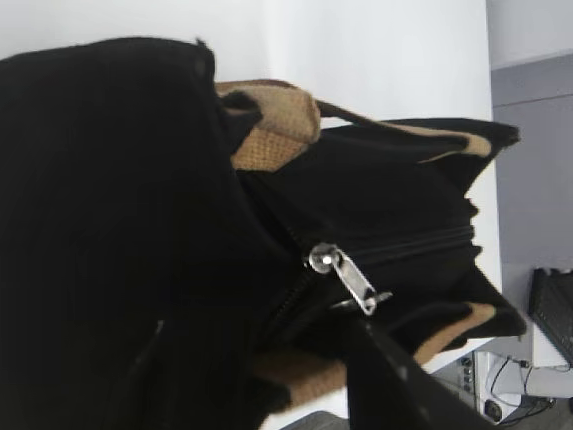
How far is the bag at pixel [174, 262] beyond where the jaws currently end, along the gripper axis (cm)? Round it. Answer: ~3 cm.
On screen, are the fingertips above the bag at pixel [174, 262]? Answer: No.
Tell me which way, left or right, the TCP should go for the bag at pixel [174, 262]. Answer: Left.
